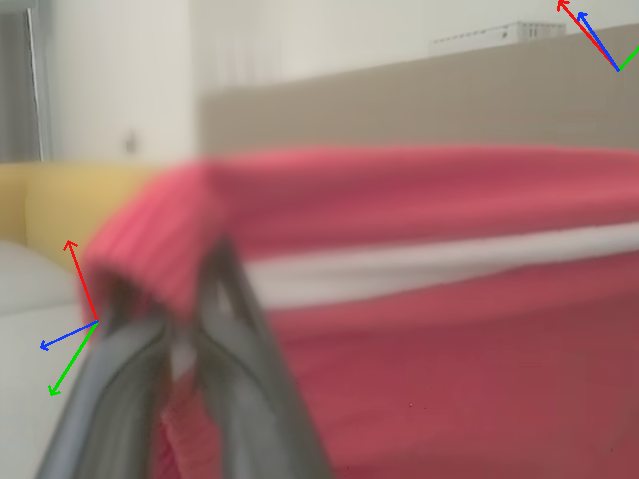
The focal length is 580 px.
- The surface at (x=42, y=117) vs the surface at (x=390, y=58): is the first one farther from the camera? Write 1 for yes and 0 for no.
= 1
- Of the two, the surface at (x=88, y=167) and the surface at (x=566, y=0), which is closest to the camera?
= surface at (x=566, y=0)
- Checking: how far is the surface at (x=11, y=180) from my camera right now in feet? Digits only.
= 7.6
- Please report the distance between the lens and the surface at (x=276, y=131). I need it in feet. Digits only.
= 4.8
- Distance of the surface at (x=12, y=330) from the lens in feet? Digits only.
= 3.7
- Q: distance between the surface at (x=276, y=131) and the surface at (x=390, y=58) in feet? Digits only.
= 1.1
